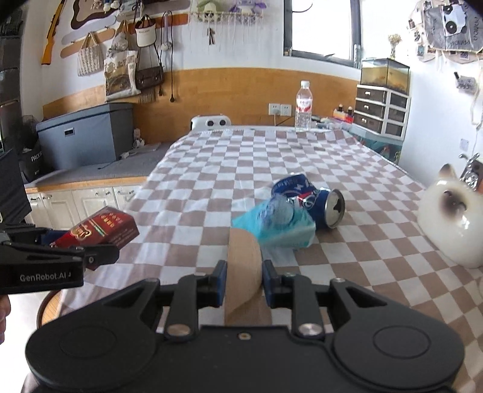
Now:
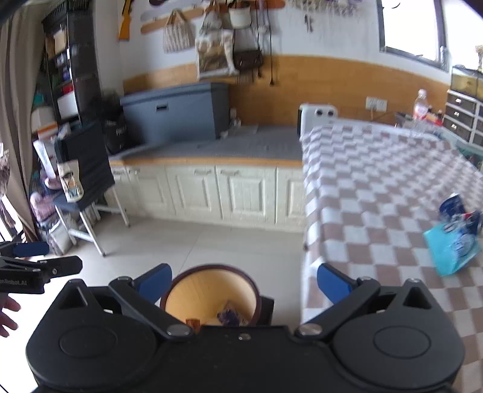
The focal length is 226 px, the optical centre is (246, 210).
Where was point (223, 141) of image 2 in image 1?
[121, 162]
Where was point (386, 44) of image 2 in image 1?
[292, 48]
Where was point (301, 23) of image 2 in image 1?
[203, 36]
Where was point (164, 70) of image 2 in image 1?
[77, 93]
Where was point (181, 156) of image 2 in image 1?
[83, 179]
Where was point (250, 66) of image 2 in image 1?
[151, 84]
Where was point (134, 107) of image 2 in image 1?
[46, 132]
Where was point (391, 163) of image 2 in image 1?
[246, 159]
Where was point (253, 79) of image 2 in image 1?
[155, 97]
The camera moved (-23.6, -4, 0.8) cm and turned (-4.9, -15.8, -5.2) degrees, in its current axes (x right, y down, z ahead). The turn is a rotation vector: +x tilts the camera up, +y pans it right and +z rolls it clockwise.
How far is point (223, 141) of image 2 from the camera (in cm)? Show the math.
Match in image 1: (121, 162)
Lens distortion: too large to triangulate
Depth ≈ 135.8 cm
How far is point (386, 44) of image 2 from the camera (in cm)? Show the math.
Match in image 1: (292, 48)
Lens distortion: too large to triangulate
Depth ≈ 104.9 cm
